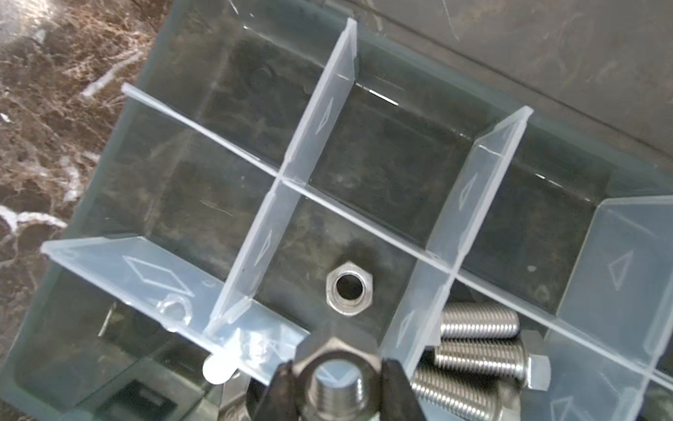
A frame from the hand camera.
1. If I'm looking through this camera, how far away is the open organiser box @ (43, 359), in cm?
15.3 centimetres
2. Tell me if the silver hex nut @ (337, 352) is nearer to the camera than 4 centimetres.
No
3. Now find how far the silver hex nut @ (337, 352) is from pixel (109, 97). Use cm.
19.4 centimetres
